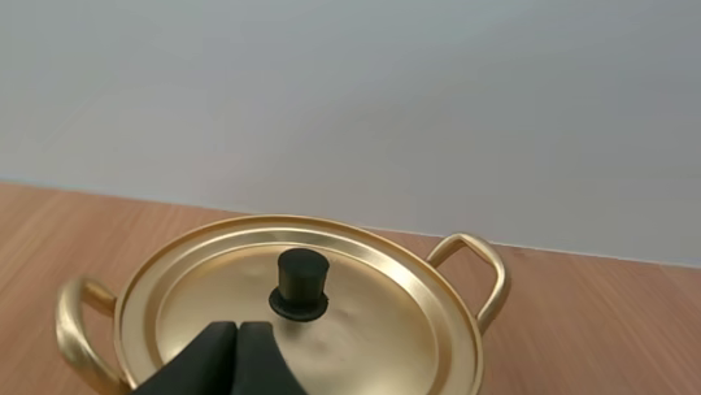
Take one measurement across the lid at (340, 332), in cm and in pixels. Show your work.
Real span ≈ 15.8 cm
Opposite edges: (133, 275), (480, 371)
Apparent span = sqrt((480 - 133)^2 + (371 - 275)^2) = 360 px
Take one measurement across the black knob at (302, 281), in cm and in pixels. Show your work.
Real span ≈ 3.2 cm
Opposite edges: (294, 320), (309, 250)
Apparent span = sqrt((309 - 294)^2 + (320 - 250)^2) = 72 px
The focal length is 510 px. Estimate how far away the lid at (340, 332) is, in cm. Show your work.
Distance from the camera = focal length * real span / apparent span = 510 * 15.8 / 360 = 22.4 cm
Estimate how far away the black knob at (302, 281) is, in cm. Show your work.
Distance from the camera = focal length * real span / apparent span = 510 * 3.2 / 72 = 22.7 cm
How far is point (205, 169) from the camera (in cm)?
42.5
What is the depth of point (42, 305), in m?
0.31
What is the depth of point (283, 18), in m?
0.36
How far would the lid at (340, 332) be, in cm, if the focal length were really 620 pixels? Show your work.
Distance from the camera = focal length * real span / apparent span = 620 * 15.8 / 360 = 27.2 cm
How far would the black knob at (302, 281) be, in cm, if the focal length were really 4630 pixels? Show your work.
Distance from the camera = focal length * real span / apparent span = 4630 * 3.2 / 72 = 205.8 cm
